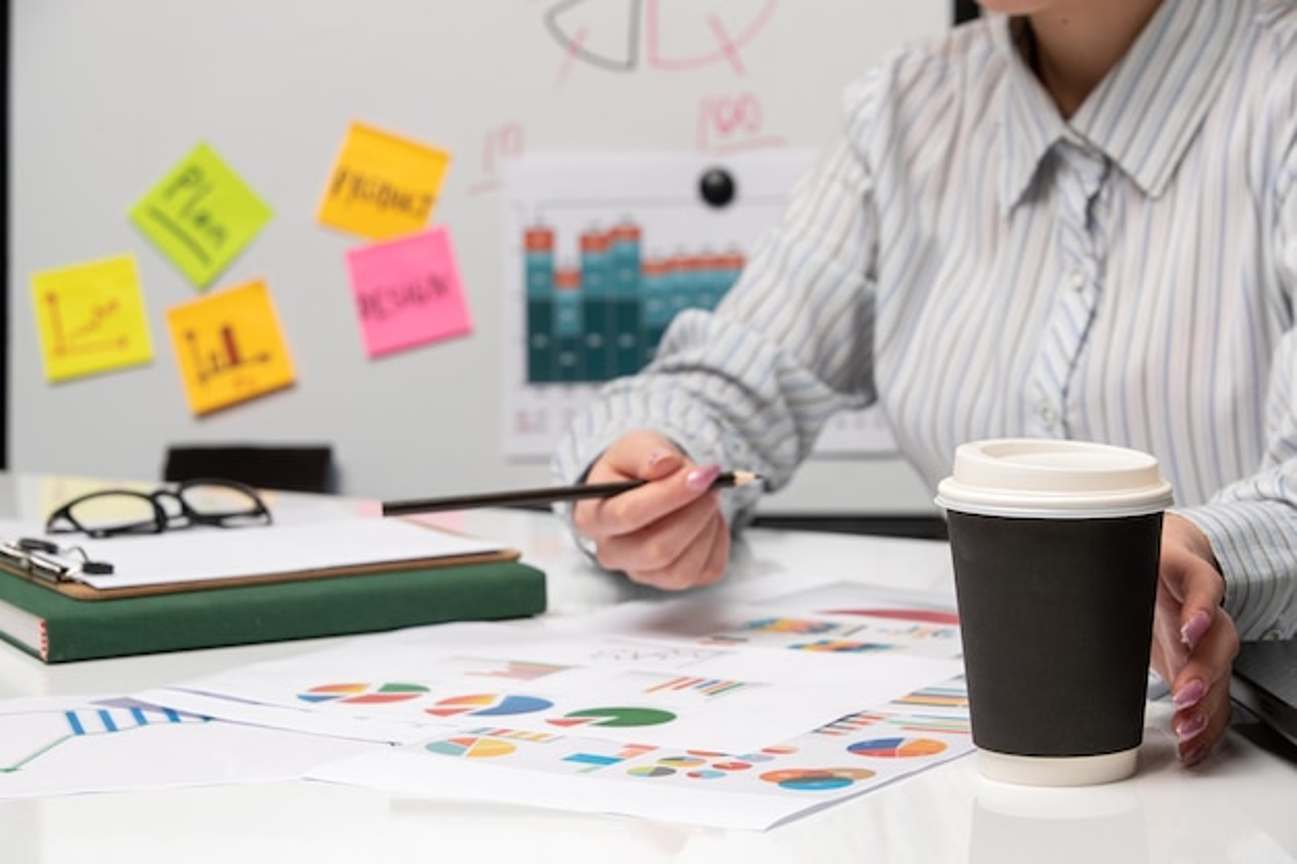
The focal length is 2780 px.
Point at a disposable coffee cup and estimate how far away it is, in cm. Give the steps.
Position in the image: (1057, 601)
Edge pixels: (1049, 440), (1061, 784)
Apparent size = sqrt((1061 - 1049)^2 + (784 - 440)^2) = 344 px
True size: about 12.6 cm
Depth = focal length * true size / apparent size = 2780 * 12.6 / 344 = 101.8 cm
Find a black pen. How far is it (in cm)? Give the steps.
Position in the image: (545, 496)
Edge pixels: (384, 508), (757, 475)
Apparent size = sqrt((757 - 384)^2 + (508 - 475)^2) = 374 px
True size: about 17.8 cm
Depth = focal length * true size / apparent size = 2780 * 17.8 / 374 = 132.3 cm
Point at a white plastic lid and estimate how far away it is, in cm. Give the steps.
Position in the image: (1053, 479)
Edge pixels: (941, 481), (1169, 483)
Apparent size = sqrt((1169 - 941)^2 + (483 - 481)^2) = 228 px
True size: about 8.3 cm
Depth = focal length * true size / apparent size = 2780 * 8.3 / 228 = 101.2 cm
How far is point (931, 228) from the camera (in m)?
1.64
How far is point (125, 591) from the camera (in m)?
1.29
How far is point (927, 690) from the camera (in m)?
1.17
